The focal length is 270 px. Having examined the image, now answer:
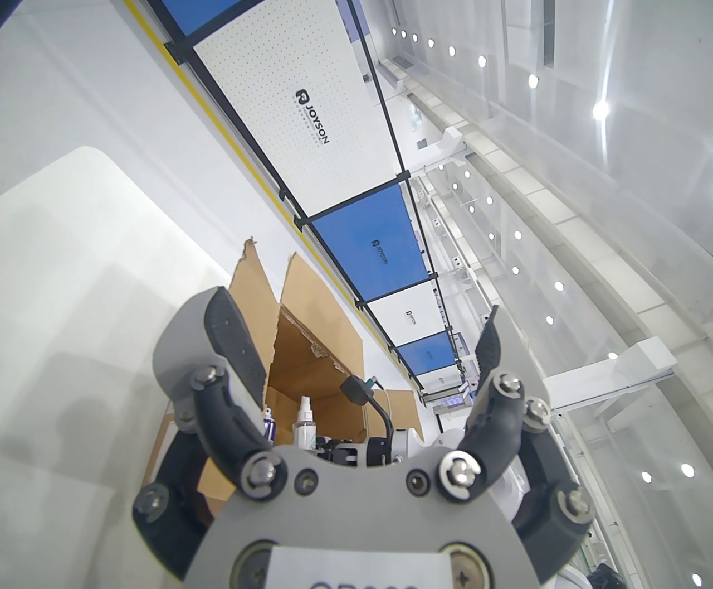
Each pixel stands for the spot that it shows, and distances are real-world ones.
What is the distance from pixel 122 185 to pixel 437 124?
355.53 inches

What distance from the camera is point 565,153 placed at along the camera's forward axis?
4948 mm

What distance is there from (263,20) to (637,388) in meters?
7.211

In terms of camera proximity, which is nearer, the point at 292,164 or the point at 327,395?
the point at 327,395

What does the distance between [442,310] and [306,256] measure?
89.02 inches

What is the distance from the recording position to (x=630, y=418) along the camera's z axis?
4992 mm

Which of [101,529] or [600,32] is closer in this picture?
[101,529]

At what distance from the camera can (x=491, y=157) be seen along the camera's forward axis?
260.46 inches

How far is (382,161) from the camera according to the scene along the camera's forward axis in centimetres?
229.8

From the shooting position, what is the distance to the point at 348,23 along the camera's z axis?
5.316 feet

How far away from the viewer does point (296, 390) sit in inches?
21.48

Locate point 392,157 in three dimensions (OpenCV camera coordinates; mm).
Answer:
(248, -1185, 2279)

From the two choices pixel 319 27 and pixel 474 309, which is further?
pixel 474 309

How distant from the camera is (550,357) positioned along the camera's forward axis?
595.5cm

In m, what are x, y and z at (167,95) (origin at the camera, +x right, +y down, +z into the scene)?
(-1.122, -1.133, 1.424)

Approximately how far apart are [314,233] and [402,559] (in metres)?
2.847

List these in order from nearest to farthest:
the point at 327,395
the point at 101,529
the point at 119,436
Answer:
the point at 101,529 < the point at 119,436 < the point at 327,395

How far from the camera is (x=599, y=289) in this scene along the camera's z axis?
5175mm

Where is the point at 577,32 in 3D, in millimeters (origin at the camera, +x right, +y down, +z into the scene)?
(3259, -4018, 3551)

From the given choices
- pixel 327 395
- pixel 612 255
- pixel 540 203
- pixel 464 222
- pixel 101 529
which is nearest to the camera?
pixel 101 529

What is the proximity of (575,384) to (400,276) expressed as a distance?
449.1 centimetres

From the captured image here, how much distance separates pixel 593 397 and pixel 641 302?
1969 millimetres

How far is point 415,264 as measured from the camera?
3.225m
